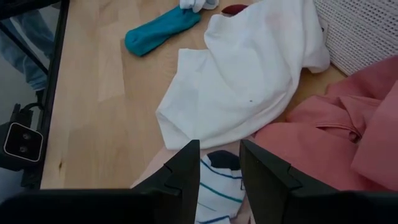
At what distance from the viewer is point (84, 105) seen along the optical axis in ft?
1.008

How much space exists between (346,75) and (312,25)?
8.3 cm

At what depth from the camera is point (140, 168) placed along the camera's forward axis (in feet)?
0.788

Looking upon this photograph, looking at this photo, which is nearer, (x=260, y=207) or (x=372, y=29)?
(x=260, y=207)

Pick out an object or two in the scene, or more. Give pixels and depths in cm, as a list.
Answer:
- striped sock (214,187): 19.5 cm

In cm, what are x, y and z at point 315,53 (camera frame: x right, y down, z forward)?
(13.8, -7.1, 24.2)

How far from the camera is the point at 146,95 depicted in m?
0.300

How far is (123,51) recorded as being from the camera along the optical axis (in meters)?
0.364

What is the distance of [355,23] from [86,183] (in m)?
0.358

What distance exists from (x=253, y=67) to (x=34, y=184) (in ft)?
0.996

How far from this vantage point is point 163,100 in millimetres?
274

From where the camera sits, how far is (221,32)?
0.283 metres

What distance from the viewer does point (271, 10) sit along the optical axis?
252 mm

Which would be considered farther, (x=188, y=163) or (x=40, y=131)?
(x=40, y=131)

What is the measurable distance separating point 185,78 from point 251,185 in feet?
0.685

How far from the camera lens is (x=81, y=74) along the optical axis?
348mm

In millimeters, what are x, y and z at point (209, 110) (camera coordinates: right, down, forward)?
(10, -2, 235)

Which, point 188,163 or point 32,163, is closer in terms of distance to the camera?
point 188,163
